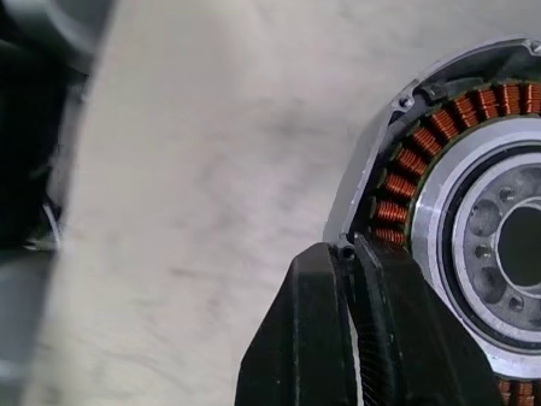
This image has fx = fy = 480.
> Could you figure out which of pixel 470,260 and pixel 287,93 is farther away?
Pixel 287,93.
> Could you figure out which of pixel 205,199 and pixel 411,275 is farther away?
Pixel 205,199.
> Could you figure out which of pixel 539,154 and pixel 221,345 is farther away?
Pixel 221,345.
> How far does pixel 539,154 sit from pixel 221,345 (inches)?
4.3 inches.
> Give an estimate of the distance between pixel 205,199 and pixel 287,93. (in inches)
1.9 inches.
